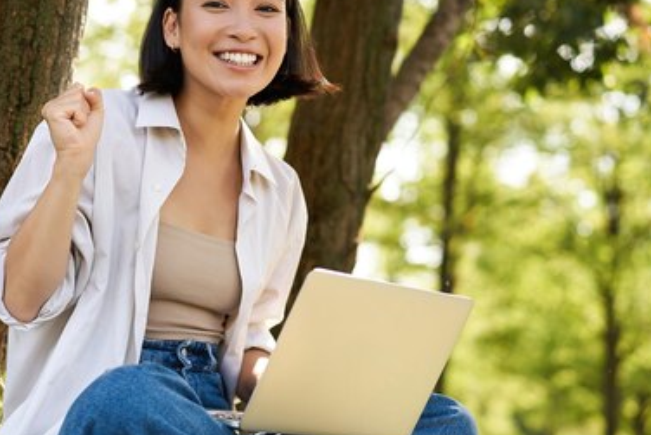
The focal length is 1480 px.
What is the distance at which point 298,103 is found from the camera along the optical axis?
6495mm

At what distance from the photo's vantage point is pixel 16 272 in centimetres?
355

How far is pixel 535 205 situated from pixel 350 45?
13.1 meters

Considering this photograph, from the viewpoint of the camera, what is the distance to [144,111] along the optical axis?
394 cm

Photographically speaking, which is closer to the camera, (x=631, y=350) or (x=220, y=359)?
(x=220, y=359)

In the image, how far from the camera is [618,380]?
813 inches

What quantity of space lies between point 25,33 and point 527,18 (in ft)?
17.3

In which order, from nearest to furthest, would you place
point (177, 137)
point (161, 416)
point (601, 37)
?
point (161, 416) → point (177, 137) → point (601, 37)

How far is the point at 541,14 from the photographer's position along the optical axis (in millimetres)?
9521

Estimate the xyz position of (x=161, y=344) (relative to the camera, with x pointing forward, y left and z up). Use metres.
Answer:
(3.85, 0.43, -0.33)

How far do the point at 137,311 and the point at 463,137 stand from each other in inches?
594

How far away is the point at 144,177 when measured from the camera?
12.5 ft

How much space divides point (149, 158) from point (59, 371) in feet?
1.99

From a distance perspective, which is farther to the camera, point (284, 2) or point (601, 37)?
point (601, 37)

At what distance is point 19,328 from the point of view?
12.1 ft

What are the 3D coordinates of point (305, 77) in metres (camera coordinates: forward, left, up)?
(4.33, 0.06, 0.41)

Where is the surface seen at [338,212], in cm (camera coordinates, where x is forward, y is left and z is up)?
(675, -6, 2)

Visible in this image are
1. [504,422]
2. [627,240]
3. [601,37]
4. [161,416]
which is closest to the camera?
[161,416]

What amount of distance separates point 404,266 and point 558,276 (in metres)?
2.15

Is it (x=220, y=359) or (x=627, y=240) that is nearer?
(x=220, y=359)

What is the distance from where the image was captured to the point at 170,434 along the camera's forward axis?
333 centimetres

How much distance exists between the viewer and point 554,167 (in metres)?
19.9

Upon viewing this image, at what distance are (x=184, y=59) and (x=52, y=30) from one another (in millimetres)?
989
